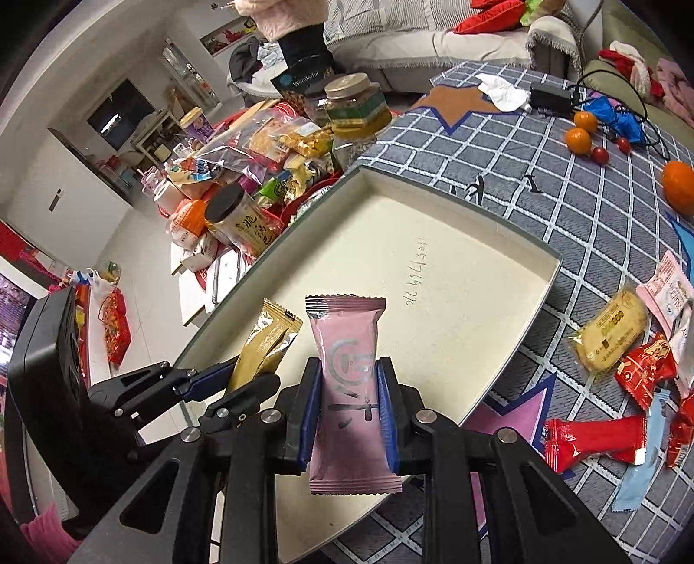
### Identify whichever of the pink snack packet at (349, 372) and the spot at pixel (304, 494) lies farther from the camera.
the spot at pixel (304, 494)

### what is the distance from camera to the spot at pixel (143, 252) minus the distance to the spot at pixel (531, 166)
1856 millimeters

### which is deeper the spot at pixel (541, 260) or the spot at pixel (559, 212)
the spot at pixel (559, 212)

### What is the depth value of the spot at pixel (325, 275)?
239 millimeters

### Is the gap between the camera and the spot at pixel (283, 501) smaller than 98 millimeters?
nope

